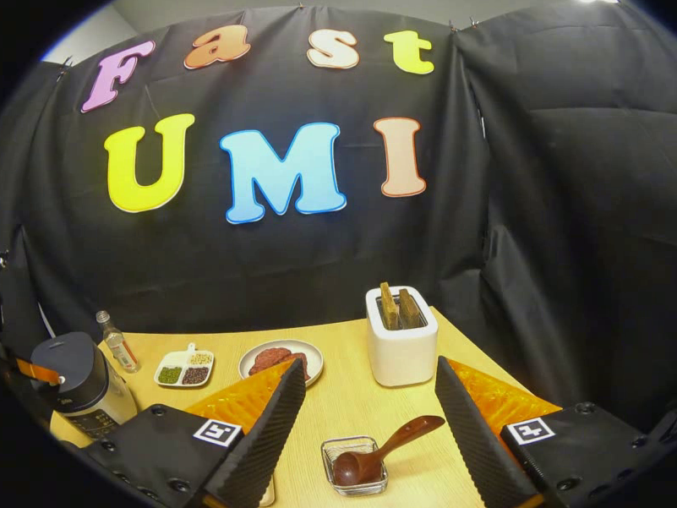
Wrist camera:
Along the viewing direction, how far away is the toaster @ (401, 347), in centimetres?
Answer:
Roughly 44.0 centimetres.
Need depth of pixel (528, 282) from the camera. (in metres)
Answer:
Close to 0.758 metres.
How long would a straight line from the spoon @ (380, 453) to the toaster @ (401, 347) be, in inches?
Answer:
It's about 9.4 inches.
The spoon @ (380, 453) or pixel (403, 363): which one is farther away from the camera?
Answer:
Pixel (403, 363), it's more distant.
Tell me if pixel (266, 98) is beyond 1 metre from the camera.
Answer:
no
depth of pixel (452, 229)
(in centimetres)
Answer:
92.5 centimetres, roughly.
